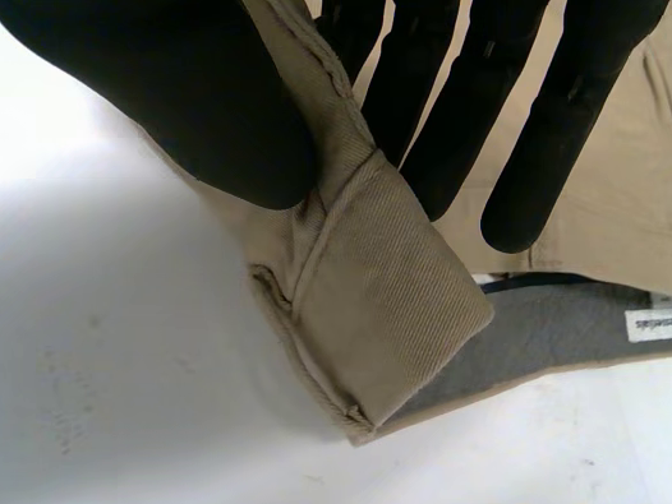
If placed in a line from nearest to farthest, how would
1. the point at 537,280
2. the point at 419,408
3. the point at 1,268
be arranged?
the point at 1,268 < the point at 419,408 < the point at 537,280

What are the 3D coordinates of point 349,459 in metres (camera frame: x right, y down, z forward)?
(0.005, 0.080, 0.195)

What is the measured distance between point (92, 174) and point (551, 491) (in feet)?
0.77

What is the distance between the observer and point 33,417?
0.16 m

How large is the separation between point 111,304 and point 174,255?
2.7 centimetres

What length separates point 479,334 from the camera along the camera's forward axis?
0.23 metres

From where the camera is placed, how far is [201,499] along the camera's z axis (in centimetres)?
17.5

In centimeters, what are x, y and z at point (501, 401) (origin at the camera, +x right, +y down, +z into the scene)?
(7.5, 6.8, 22.8)

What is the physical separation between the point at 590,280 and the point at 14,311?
10.23 inches

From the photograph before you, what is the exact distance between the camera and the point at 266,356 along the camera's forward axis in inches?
7.53

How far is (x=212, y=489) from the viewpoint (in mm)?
176

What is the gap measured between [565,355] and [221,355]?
0.550 ft

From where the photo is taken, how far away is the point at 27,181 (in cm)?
17.4

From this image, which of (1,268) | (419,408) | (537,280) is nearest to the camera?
(1,268)

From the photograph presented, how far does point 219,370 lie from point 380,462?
7.3cm

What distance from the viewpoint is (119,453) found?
0.17 metres

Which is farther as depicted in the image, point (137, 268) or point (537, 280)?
point (537, 280)

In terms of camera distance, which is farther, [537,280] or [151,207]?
[537,280]

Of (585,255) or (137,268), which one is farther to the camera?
(585,255)

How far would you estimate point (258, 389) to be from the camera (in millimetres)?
188

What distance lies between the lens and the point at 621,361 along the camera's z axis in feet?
0.86

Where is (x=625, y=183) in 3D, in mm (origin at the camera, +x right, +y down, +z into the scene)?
(161, -38, 271)

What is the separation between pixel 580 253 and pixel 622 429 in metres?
0.09
